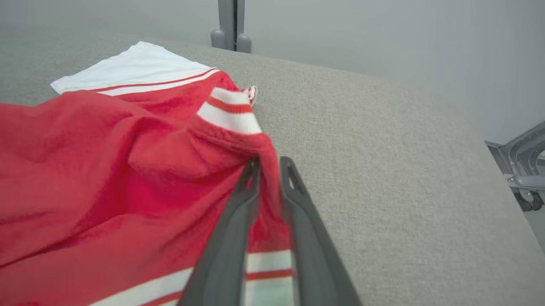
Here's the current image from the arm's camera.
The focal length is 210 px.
is pixel (155,143) more distant from the lens than pixel (48,35)
Answer:
no
Which of pixel (444,82) and pixel (447,212) is at the greater distance from the camera?
Answer:
pixel (444,82)
Pixel (128,143) vs pixel (368,118): is the first one nearer the camera?
Answer:
yes
How far does pixel (447,212) sit from pixel (197,68), in centimeters? Roughly is fine.
Answer:
31 cm
distance from camera to pixel (197,68), in centimeters? Roughly is fine.
Answer:
25 cm
So how far is pixel (368,118) from pixel (155,143), in centimeters? Roughly is fine.
Answer:
23 cm
how far is it pixel (444,82) to pixel (48,35)
Measure in centimeters. Roughly is fine.
Answer:
85 cm
